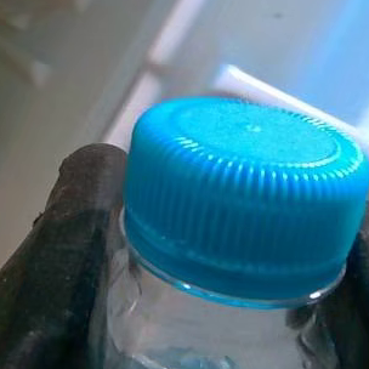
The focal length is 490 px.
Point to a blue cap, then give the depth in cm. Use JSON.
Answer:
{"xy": [245, 188], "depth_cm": 5.8}

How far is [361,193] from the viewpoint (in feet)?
0.213

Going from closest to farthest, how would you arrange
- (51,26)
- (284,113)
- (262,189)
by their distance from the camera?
(262,189), (284,113), (51,26)

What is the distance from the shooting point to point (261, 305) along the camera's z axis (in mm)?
63

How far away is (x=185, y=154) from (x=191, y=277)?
0.015 m

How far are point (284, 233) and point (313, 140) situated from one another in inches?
0.70

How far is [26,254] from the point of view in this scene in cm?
6.3

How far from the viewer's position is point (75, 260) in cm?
6.2

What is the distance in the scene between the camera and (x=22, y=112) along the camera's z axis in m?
0.372

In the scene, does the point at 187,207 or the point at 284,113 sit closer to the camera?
the point at 187,207

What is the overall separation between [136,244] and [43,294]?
14 mm

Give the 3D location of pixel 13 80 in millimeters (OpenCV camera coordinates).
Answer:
(-142, -86, 393)

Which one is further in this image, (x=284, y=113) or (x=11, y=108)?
(x=11, y=108)

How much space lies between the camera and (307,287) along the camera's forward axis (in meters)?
0.064

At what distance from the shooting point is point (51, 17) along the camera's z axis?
1.244 ft

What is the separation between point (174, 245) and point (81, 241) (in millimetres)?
12

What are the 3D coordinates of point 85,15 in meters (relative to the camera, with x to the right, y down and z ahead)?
(-0.073, -0.124, 0.348)

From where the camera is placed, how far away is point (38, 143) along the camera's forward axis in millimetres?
348
